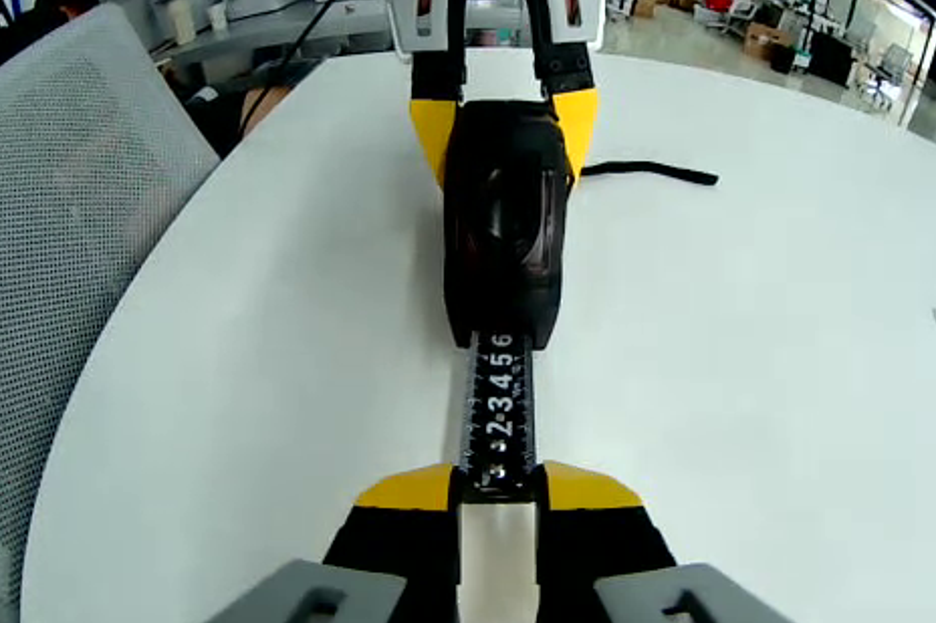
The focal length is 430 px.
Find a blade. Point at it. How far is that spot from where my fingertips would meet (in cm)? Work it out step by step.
Where the fingertips would meet: pixel (516, 460), depth ≈ 12.5 cm
Blade: pixel (499, 442), depth ≈ 12.3 cm
Forward = object depth - fingertip depth = 12.3 - 12.5 = -0.2 cm
Right of the fingertips ≈ -0.5 cm
Down from the fingertips ≈ -0.8 cm
Straight-line distance = √(forward² + right² + down²) = √((-0.2)² + (-0.5)² + (-0.8)²) = 1.0 cm
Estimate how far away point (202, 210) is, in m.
0.249
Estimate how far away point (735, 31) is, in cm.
376.4
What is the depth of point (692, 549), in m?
0.118
